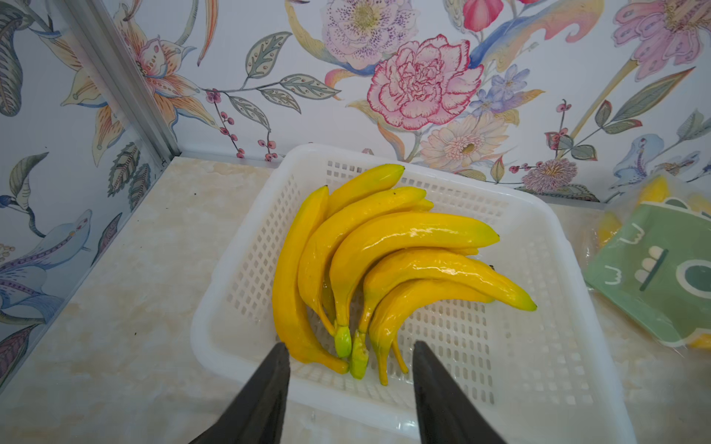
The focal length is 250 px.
1. distance camera the point at (380, 159)
No need to be exact. Spell it out.
thirteen inches
2. If I'm looking through this camera, how far away is the point at (572, 77)? No need to be exact. Spell it out.
thirteen inches
3. How far is the point at (380, 159) away from the point at (496, 374)? No need to be exact. Spell it out.
eleven inches
4. If you stretched a string from the point at (452, 158) straight to the point at (617, 300), how long would it be? No need to be exact. Spell it out.
twelve inches
5. Range to the point at (556, 370)? No need to be exact. Spell it out.
nine inches
6. Which is nearer in depth, the point at (190, 163) or the point at (496, 374)?
the point at (496, 374)
